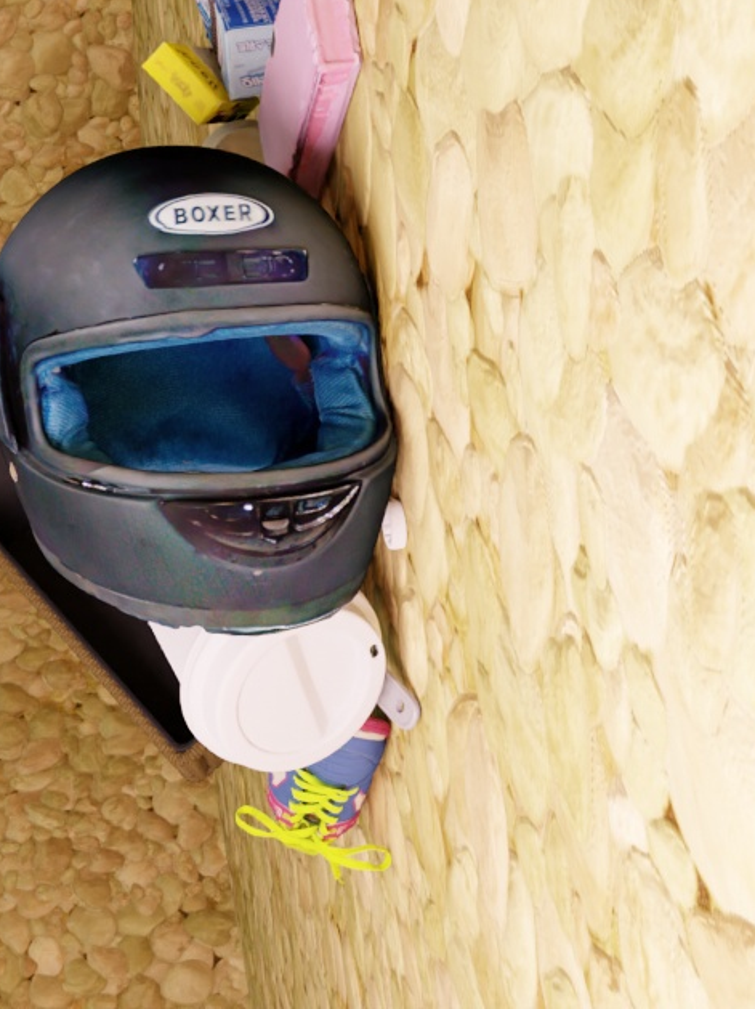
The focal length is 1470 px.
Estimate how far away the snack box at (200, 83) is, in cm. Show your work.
Endpoints: (161, 43), (240, 119)
Actual size: about 8.3 cm
Size in pixels = sqrt((240 - 161)^2 + (119 - 43)^2) = 110 px
Depth = focal length * actual size / size in pixels = 1470 * 8.3 / 110 = 110.9 cm
